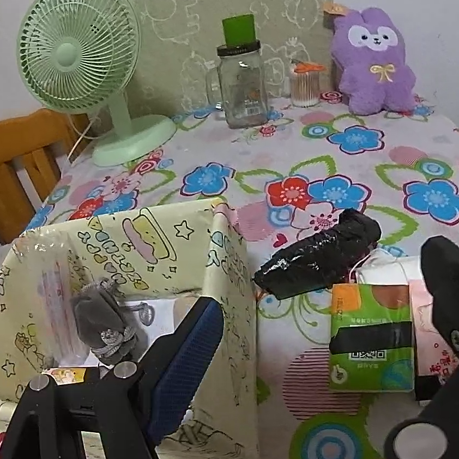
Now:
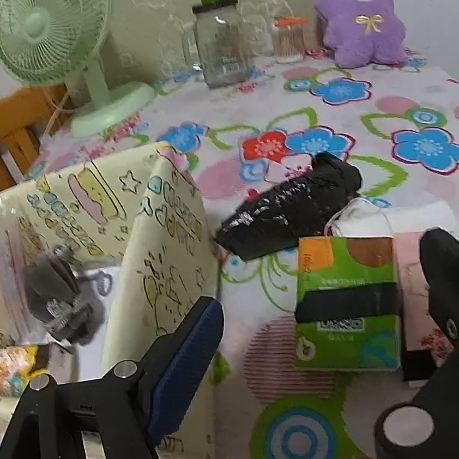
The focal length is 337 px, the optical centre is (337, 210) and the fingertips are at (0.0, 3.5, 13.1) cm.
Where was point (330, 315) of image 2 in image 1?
[359, 347]
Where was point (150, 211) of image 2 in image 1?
[217, 262]
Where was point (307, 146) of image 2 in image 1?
[328, 195]
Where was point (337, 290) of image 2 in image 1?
[364, 327]
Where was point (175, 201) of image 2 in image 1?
[231, 251]
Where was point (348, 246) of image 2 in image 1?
[373, 292]
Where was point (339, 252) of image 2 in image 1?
[365, 297]
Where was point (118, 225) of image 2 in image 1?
[167, 265]
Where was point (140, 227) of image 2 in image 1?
[212, 277]
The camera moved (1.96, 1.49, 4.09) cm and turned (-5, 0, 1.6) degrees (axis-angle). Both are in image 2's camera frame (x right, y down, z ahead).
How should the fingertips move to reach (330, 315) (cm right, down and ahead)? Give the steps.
In image 1: (359, 347)
Lens distortion: small
Without the rotation = (359, 347) rotated by (5, 0, -1.6) degrees = (362, 313)
Shift in x = 362 - 330 = 32 px
Pixels from centre = 362 - 337 = 25 px
Depth = (focal length · move right - pixels from centre · move ahead) / shift = (337 · 1.96 - 25 · 4.09) / 32 = (660.52 - 102.25) / 32 = 558.27 / 32 = 17.4 cm
Right of the camera ≈ -0.4 cm
Down from the camera ≈ 5.6 cm
Offset = (right, down, depth) - fingertips = (-0.4, 5.6, 17.4) - (0.0, 3.5, 13.1) = (-0.4, 2.1, 4.3) cm
Would closing now pinch that exact spot? no
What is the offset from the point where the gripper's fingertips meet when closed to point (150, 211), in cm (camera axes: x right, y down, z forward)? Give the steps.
In image 1: (217, 262)
Lens distortion: too large to triangulate
Estimated depth ≈ 13.3 cm
Right of the camera ≈ -8.3 cm
Down from the camera ≈ 0.0 cm
Offset = (right, down, depth) - fingertips = (-8.3, 0.0, 13.3) - (0.0, 3.5, 13.1) = (-8.3, -3.5, 0.2) cm
Would closing now pinch that exact spot? no
